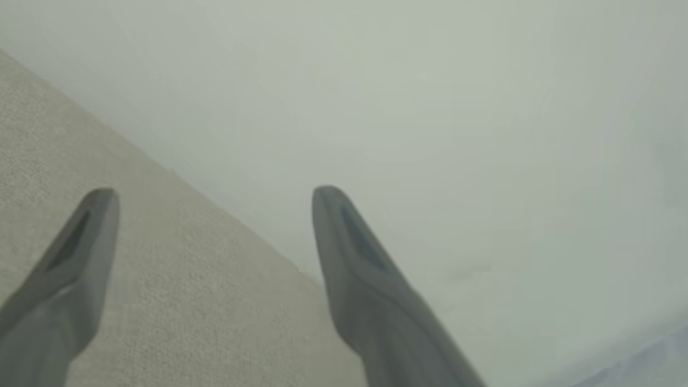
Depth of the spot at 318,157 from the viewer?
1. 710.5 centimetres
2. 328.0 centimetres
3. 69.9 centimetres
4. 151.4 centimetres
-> 3
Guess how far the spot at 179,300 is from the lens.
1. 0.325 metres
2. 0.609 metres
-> 1
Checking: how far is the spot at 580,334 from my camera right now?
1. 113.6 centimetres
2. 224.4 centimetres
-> 1
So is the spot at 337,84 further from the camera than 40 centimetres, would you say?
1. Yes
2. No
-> 1
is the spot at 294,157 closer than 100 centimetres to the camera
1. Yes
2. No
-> 1
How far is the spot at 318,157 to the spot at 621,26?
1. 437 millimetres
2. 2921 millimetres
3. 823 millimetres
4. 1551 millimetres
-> 1
